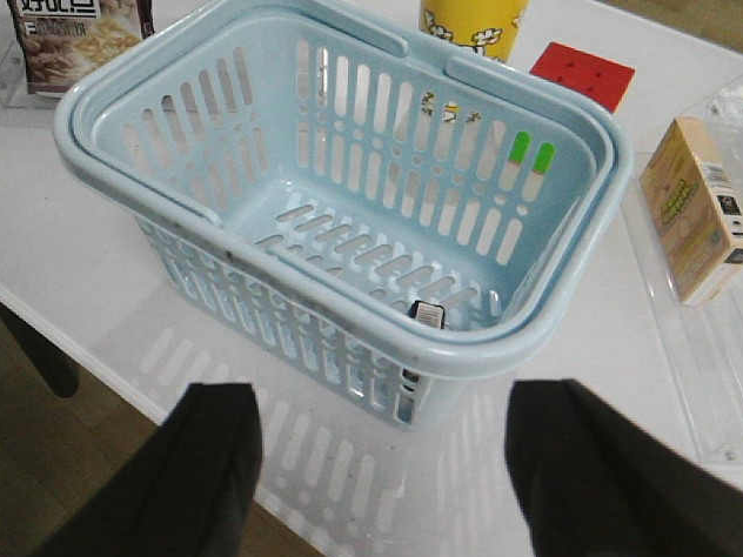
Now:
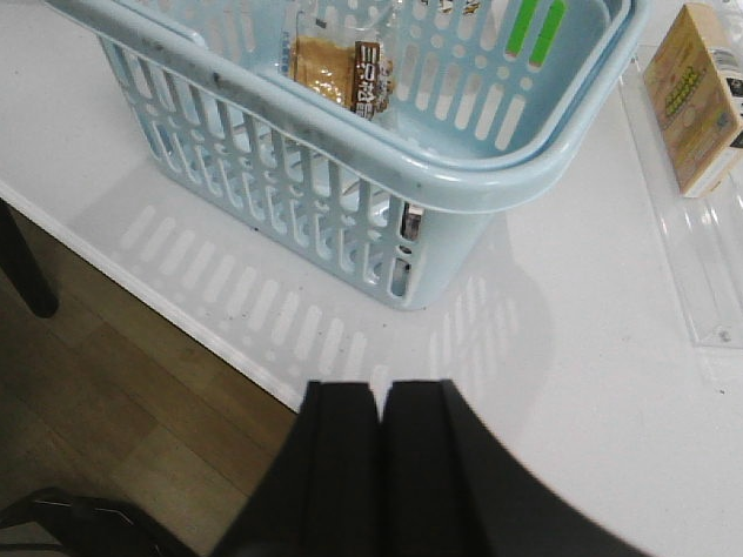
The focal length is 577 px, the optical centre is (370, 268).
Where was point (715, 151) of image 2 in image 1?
[710, 265]
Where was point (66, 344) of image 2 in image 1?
[85, 423]
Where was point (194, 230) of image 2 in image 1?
[209, 352]
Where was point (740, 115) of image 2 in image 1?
[731, 234]
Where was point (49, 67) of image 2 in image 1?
[77, 191]
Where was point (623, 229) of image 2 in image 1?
[625, 339]
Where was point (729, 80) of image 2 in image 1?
[720, 197]
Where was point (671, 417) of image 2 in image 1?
hidden
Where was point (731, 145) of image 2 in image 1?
[726, 261]
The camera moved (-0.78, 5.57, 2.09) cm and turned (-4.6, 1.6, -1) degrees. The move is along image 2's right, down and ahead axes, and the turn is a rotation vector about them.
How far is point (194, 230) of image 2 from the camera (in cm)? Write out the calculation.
In image 1: (209, 352)
Lens distortion: small
Corrected for the turn = (209, 352) rotated by (4.6, -1.6, 1) degrees = (192, 303)
Disparity in y = 303 - 230 = 73 px
Pixels from centre = 303 - 268 = 35 px
Depth = (focal length * move down - pixels from centre * move ahead) / disparity = (577 * 5.57 - 35 * 2.09) / 73 = (3213.89 - 73.15) / 73 = 3140.74 / 73 = 43.0 cm
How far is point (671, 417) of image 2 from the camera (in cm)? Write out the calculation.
In image 1: hidden, so can't triangulate
Depth by eye: about 39.6 cm
